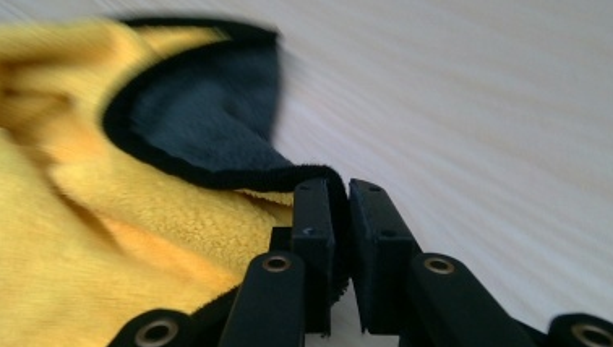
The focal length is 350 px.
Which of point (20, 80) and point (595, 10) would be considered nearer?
point (20, 80)

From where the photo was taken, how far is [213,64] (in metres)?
0.185

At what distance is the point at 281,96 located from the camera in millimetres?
183

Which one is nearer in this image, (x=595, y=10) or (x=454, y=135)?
(x=454, y=135)

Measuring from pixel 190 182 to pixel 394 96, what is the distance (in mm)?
109

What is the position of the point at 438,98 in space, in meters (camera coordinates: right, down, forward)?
(0.067, -0.038, 0.179)

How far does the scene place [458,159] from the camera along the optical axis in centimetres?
16.0

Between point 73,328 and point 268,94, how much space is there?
0.420ft

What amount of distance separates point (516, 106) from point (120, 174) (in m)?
0.183

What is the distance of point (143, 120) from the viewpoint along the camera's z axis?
161 mm

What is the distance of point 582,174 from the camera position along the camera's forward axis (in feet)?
0.510

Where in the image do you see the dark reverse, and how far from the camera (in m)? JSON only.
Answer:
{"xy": [201, 115], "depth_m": 0.163}

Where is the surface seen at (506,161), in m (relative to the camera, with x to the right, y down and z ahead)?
(0.090, -0.005, 0.160)

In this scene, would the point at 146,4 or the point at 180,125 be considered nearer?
the point at 180,125

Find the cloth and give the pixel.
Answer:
(339, 185)

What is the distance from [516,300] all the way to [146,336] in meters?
0.129

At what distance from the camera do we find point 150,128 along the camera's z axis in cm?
15.8

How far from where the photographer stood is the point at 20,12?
0.749 ft

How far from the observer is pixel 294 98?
0.598ft
